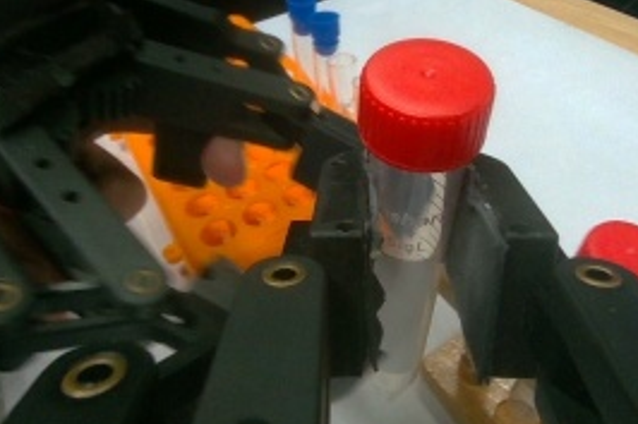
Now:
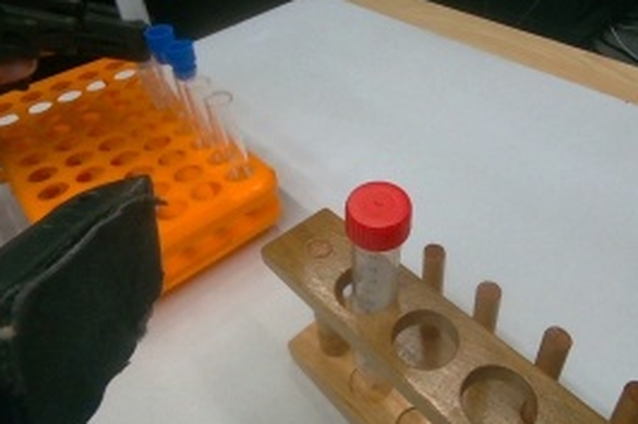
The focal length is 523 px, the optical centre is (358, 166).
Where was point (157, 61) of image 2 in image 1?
[296, 30]
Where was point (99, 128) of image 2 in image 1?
hidden
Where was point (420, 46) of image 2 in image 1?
[549, 35]
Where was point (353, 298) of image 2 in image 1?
hidden
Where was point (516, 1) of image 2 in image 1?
out of view
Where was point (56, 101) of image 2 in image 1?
hidden
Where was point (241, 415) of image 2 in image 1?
out of view
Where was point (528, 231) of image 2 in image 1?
out of view
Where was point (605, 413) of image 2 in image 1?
out of view
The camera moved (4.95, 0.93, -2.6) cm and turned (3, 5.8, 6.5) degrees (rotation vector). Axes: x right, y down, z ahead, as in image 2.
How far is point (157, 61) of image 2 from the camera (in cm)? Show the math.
In image 1: (296, 30)
Lens distortion: small
With the camera's turn undone = (296, 30) rotated by (-3, -5.8, -6.5) degrees = (229, 68)
Disparity in x = 229 - 157 = 72 px
Pixels from centre = 229 - 358 = -129 px
Depth = (focal length · move right - pixels from centre · move ahead) / disparity = (523 · 4.95 - (-129) · (-2.6)) / 72 = (2588.85 - 335.4) / 72 = 2253.45 / 72 = 31.3 cm
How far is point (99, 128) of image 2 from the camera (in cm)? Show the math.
In image 1: hidden, so can't triangulate
Depth ≈ 36.4 cm
